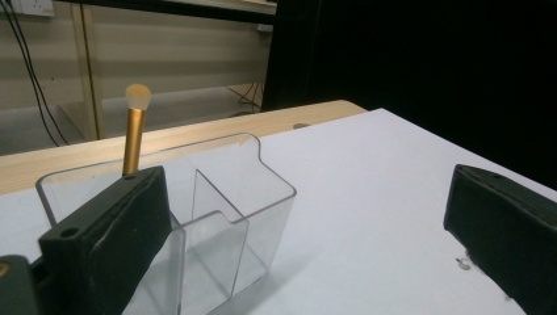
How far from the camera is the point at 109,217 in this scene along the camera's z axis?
63 mm

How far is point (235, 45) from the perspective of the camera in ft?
5.624

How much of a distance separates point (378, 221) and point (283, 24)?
122.7cm

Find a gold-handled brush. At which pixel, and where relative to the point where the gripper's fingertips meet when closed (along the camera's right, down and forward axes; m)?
(133, 129), offset (-0.087, -0.022, 0.037)

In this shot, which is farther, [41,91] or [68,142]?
[68,142]

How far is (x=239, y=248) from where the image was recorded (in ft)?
0.568

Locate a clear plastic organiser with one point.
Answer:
(217, 217)

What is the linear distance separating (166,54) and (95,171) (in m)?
1.466

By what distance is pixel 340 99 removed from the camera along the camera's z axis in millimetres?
1468

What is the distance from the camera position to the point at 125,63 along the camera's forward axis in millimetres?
1309

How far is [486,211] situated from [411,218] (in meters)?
0.294

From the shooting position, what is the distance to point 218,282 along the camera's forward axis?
17.9 centimetres

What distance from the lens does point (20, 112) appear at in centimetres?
142.2

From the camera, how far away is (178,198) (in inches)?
7.94

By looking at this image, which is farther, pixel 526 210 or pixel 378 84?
pixel 378 84

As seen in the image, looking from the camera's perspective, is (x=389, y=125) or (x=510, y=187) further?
(x=389, y=125)

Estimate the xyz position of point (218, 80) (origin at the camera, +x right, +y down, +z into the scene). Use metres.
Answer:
(-0.373, -0.476, 1.767)

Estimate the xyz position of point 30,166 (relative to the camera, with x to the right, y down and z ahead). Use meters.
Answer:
(-0.270, 0.009, 0.307)

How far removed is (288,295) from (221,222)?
114 mm
